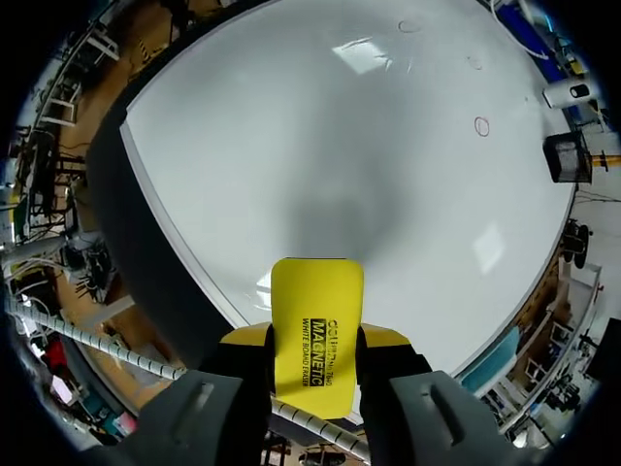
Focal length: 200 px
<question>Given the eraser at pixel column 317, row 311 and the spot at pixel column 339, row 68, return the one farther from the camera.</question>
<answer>The spot at pixel column 339, row 68.</answer>
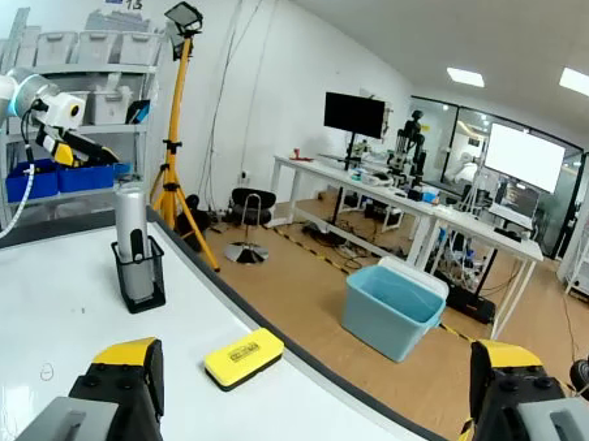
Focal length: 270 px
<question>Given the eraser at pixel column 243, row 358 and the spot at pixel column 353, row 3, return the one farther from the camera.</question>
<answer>The spot at pixel column 353, row 3.</answer>
